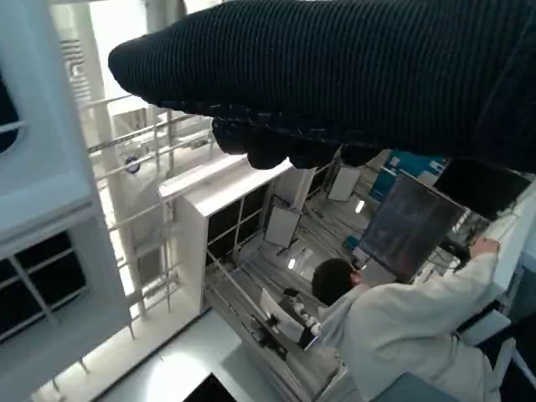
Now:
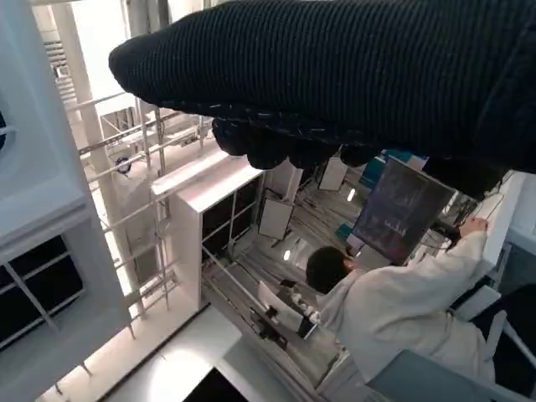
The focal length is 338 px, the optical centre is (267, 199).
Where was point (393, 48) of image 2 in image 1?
on the gripper
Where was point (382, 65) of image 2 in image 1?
on the gripper
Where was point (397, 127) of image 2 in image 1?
on the gripper
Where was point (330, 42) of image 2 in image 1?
on the gripper
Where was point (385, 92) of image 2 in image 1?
on the gripper
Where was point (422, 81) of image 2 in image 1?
on the gripper
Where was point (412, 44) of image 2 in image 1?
on the gripper
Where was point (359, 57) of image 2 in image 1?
on the gripper
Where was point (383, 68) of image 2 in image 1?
on the gripper
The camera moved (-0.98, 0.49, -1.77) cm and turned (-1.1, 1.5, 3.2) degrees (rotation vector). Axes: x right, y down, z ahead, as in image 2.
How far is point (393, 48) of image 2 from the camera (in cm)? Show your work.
In image 1: it moves with the camera, so can't triangulate
Depth by eye ≈ 5.6 cm
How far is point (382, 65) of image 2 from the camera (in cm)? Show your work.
In image 1: it moves with the camera, so can't triangulate
Depth by eye ≈ 5.7 cm
